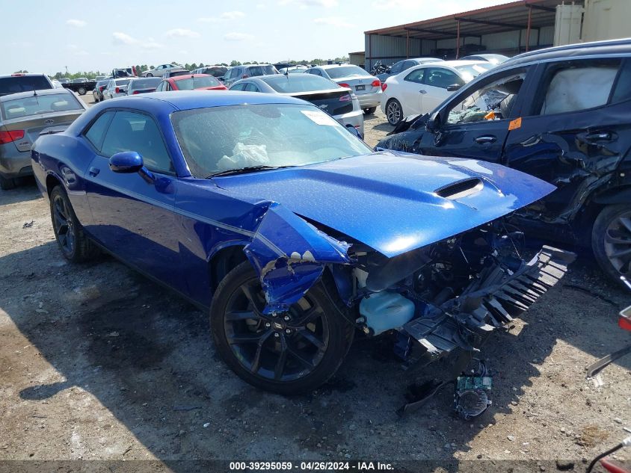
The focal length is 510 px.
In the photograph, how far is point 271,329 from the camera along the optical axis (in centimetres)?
291

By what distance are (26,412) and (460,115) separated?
4.89m

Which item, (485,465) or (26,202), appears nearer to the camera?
(485,465)

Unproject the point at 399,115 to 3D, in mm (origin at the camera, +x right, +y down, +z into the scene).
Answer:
(2072, -2983, 12463)

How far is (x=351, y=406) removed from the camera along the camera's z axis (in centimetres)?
285

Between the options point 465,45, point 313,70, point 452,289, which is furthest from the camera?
point 465,45

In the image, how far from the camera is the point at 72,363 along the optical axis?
345cm

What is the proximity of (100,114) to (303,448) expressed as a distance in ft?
11.6

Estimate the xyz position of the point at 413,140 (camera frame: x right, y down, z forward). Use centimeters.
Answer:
(107, -106, 558)

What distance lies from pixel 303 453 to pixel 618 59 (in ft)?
12.3

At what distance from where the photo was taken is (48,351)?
3.63 metres

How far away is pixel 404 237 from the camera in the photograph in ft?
7.86

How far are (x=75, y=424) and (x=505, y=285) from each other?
2.57 meters

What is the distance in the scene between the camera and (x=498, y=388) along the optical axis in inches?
116

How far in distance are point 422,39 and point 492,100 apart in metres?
31.1

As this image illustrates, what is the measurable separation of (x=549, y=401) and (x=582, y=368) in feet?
1.53

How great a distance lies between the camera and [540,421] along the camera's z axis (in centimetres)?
266

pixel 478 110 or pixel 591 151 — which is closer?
pixel 591 151

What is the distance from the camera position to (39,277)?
5006 millimetres

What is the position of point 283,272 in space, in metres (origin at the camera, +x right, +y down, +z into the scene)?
(-0.16, 0.18, 2.48)

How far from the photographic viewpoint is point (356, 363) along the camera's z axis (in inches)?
128

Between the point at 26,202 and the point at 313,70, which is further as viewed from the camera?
the point at 313,70

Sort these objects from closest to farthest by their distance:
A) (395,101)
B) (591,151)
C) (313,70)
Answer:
(591,151)
(395,101)
(313,70)
